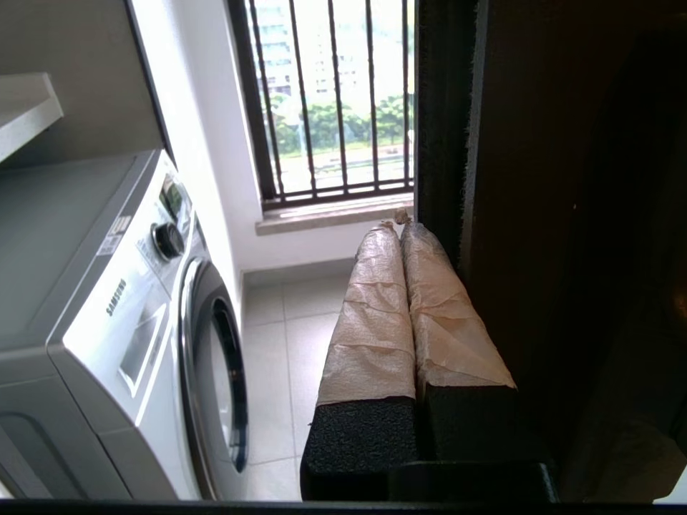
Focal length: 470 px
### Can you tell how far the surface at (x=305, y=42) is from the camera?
62.9 in

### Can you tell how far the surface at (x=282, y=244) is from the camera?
73.6 in

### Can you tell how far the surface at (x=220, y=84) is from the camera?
60.2 in

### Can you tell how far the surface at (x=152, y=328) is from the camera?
24.1 in

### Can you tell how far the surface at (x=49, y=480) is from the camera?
21.4 in

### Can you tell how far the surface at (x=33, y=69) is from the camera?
33.2 in

